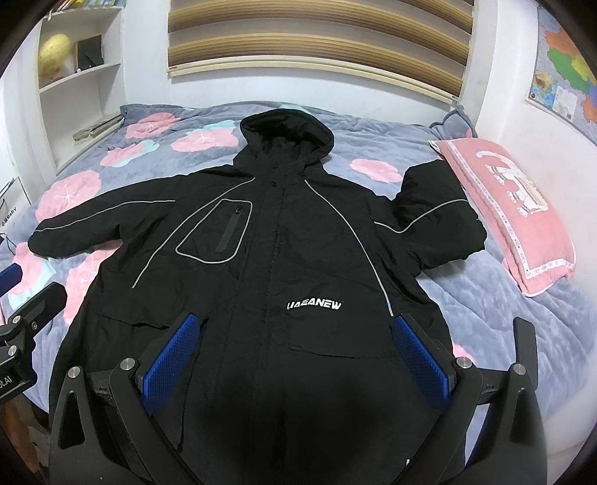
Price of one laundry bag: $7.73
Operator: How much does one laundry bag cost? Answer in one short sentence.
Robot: One laundry bag costs $7.73.
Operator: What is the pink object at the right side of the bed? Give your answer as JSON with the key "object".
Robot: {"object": "pillow"}
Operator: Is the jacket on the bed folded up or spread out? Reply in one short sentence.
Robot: The jacket is spread out flat.
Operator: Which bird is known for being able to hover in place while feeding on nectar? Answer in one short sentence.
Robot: The hummingbird can hover in place while feeding on nectar.
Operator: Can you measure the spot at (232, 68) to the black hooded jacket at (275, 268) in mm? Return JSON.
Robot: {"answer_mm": 954}
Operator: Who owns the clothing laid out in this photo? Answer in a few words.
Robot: Can't tell from the photo.
